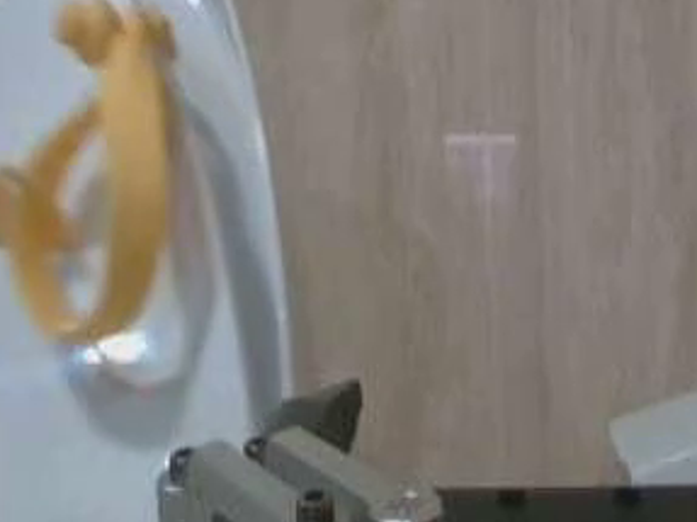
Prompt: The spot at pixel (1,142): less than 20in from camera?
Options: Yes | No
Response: Yes

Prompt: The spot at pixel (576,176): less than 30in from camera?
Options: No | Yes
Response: Yes

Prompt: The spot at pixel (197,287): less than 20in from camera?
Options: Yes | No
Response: Yes

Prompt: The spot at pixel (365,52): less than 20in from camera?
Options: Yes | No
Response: No

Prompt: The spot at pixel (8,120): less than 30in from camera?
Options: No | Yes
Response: Yes

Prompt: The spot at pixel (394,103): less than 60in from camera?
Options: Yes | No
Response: Yes

